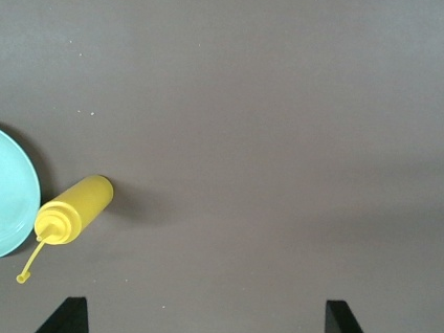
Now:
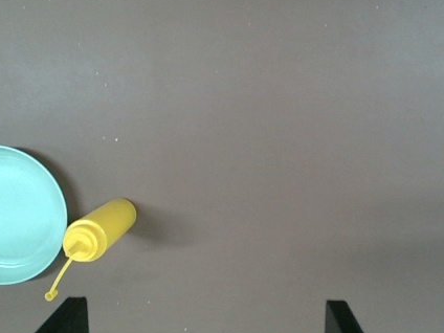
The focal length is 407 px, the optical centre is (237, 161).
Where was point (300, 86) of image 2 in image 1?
[286, 62]
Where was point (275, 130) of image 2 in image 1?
[260, 108]
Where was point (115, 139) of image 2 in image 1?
[91, 113]
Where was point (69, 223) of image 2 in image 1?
[42, 203]
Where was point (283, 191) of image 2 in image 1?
[265, 171]
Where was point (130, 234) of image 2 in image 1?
[106, 211]
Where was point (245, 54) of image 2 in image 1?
[230, 27]
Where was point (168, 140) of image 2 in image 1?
[147, 116]
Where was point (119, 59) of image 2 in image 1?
[95, 26]
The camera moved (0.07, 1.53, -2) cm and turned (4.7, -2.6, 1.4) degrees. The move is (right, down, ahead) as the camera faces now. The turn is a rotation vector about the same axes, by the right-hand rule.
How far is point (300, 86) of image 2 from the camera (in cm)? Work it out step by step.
Match in image 1: (286, 62)
Lens distortion: small
Without the rotation = (286, 62) rotated by (-4.7, 2.6, -1.4) degrees = (302, 95)
Disparity in y = 95 - 86 = 9 px, too small to triangulate
Estimated depth ~ 55.2 cm
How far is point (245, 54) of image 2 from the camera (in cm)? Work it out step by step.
Match in image 1: (230, 27)
Lens distortion: small
Without the rotation = (230, 27) rotated by (-4.7, 2.6, -1.4) degrees = (246, 63)
Disparity in y = 63 - 54 = 9 px, too small to triangulate
Estimated depth ~ 55.0 cm
